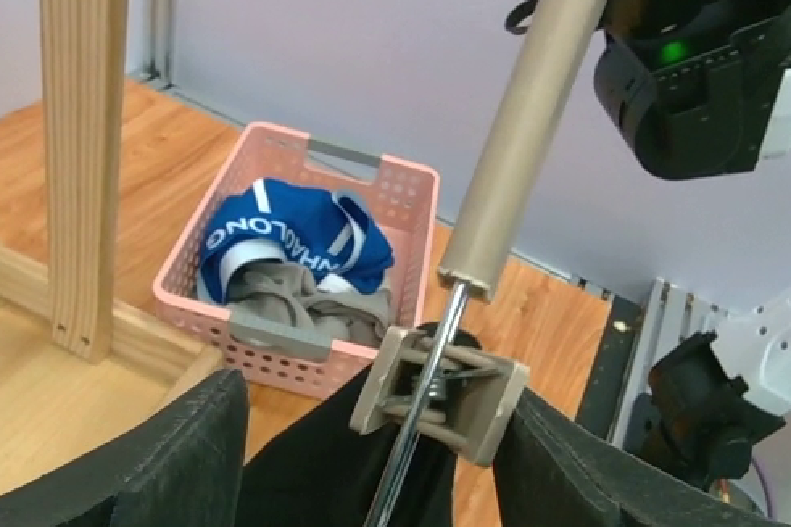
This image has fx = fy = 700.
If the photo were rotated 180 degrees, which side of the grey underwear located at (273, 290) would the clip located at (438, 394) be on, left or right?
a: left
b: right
a

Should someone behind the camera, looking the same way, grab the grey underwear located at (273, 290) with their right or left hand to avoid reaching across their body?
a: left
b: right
a

